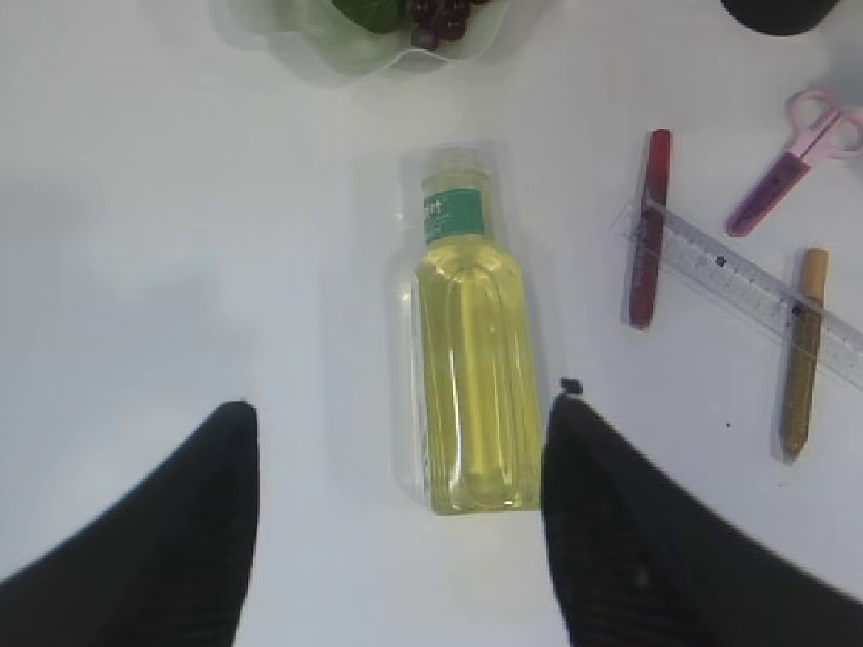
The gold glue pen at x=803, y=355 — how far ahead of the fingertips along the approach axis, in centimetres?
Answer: ~29.2 centimetres.
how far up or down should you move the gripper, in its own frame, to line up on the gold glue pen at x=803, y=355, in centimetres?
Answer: Down 14.1 centimetres.
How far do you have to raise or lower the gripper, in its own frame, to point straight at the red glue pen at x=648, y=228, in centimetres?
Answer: Down 8.1 centimetres.
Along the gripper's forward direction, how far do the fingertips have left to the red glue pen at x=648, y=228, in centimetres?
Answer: ~34.0 centimetres.
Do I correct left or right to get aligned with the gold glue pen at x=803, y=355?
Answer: Right.
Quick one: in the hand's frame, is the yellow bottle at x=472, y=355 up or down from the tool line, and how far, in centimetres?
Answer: Down 11.9 centimetres.
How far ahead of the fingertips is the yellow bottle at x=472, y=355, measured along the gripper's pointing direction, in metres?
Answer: ~0.248 metres.
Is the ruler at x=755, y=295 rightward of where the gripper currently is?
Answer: Yes.
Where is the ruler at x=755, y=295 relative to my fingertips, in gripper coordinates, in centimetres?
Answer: Right 21.6 centimetres; down 11.6 centimetres; forward 31.9 centimetres.
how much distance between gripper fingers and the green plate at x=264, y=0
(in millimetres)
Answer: ~423 millimetres.
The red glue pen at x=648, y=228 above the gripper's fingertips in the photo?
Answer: Yes.
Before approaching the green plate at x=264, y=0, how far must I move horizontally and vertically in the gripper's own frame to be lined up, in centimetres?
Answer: Left 8.4 centimetres; up 4.8 centimetres.
